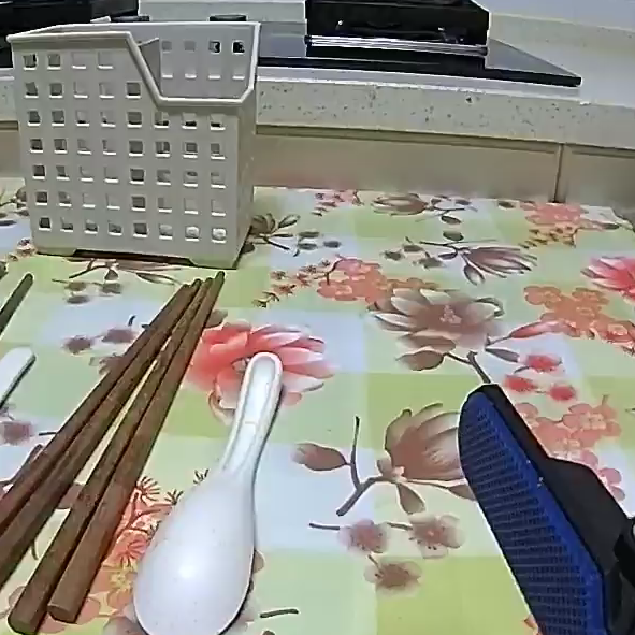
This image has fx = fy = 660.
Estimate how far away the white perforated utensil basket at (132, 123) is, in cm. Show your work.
Real size ≈ 15.0 cm
Opposite edges: (19, 144), (253, 144)
Size in pixels = 253 - 19 = 234 px
Depth = focal length × real size / size in pixels = 660 × 15.0 / 234 = 42.3 cm
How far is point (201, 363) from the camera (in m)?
0.320
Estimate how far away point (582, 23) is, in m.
0.998
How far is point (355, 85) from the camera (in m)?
0.514
